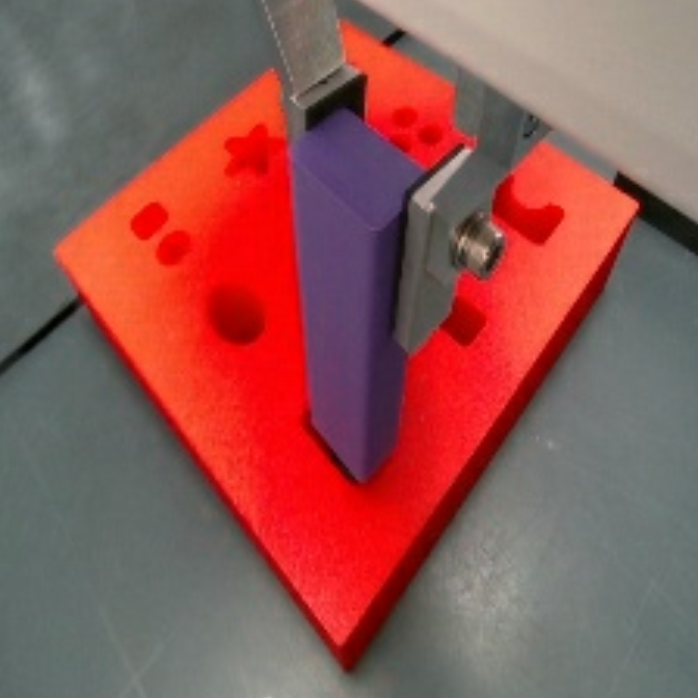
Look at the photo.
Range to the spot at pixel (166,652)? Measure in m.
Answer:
0.221 m
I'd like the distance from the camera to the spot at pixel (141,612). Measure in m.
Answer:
0.230 m
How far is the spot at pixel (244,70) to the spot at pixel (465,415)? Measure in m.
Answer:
0.267 m
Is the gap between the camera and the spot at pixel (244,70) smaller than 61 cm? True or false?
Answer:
True
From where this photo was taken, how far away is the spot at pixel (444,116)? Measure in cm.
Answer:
30.1 cm
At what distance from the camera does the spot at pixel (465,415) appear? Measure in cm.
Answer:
21.2 cm
